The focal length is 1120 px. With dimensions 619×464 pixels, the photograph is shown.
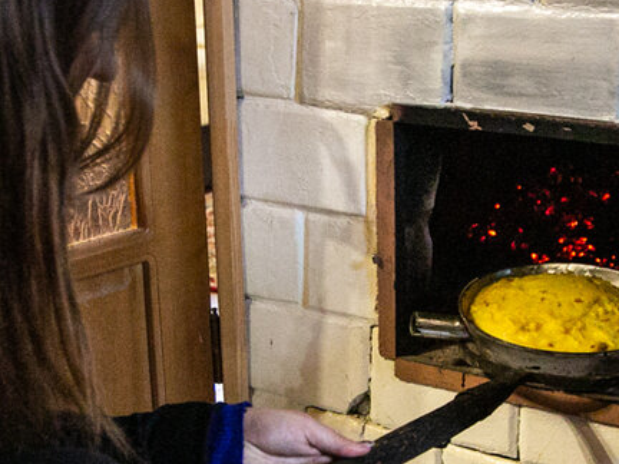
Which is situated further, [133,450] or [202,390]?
[202,390]

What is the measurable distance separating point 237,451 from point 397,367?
65 centimetres

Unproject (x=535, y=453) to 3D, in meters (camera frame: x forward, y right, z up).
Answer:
(1.84, 0.38, -0.37)

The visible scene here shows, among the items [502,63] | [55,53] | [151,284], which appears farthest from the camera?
[151,284]

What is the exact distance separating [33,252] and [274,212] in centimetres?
103

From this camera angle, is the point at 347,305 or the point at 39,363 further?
the point at 347,305

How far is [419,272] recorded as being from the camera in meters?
1.97

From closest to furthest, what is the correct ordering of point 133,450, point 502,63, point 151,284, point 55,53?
1. point 55,53
2. point 133,450
3. point 502,63
4. point 151,284

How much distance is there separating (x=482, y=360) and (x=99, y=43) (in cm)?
97

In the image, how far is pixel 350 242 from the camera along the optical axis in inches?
77.5

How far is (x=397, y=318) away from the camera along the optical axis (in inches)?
75.7

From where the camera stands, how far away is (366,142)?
1.90 meters

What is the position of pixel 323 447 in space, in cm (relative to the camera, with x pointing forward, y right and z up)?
(133, 2, -26)

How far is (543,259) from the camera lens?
1989mm

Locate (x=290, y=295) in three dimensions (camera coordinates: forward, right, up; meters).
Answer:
(2.08, -0.04, -0.12)

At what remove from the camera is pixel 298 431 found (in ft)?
4.37

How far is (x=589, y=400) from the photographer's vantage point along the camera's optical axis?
1.73 meters

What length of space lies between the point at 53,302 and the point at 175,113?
103 centimetres

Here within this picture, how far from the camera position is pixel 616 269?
188 centimetres

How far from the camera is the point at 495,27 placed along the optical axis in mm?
1738

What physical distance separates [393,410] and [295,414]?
665mm

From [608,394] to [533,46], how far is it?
0.54 metres

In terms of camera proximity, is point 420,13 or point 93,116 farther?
point 420,13
